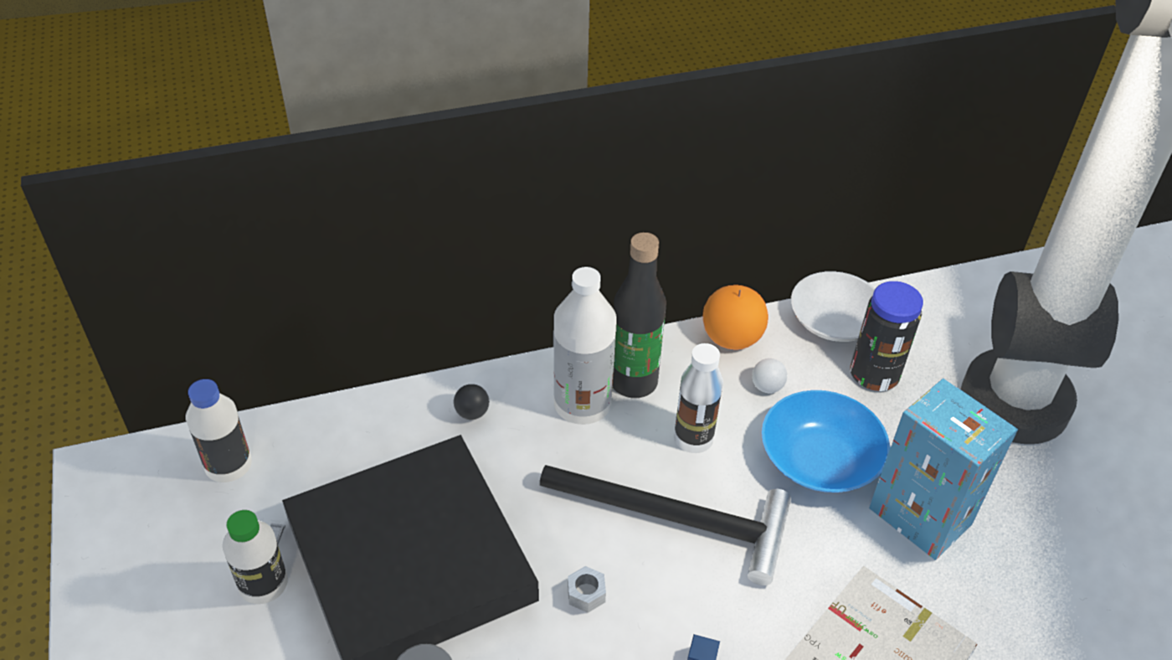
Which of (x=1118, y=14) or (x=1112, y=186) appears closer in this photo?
(x=1118, y=14)

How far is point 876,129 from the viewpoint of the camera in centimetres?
184.6

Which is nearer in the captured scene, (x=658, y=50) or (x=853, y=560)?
(x=853, y=560)

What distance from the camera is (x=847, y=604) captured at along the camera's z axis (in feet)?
3.949

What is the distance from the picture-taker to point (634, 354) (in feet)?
4.419

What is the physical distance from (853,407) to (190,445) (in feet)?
2.555

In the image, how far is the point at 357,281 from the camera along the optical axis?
5.774ft

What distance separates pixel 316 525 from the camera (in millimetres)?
1224

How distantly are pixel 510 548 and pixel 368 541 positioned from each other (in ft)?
0.489

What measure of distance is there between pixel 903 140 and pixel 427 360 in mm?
865

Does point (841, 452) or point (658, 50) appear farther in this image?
point (658, 50)

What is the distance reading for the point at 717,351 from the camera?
1.260 metres

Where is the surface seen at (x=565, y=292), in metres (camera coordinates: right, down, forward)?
(-0.034, -0.062, 1.910)

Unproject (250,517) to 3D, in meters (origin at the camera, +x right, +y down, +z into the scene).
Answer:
(-0.333, 0.186, 1.143)

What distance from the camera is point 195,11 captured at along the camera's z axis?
341.3 centimetres

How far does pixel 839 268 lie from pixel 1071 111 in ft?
1.521

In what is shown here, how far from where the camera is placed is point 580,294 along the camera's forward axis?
1247mm
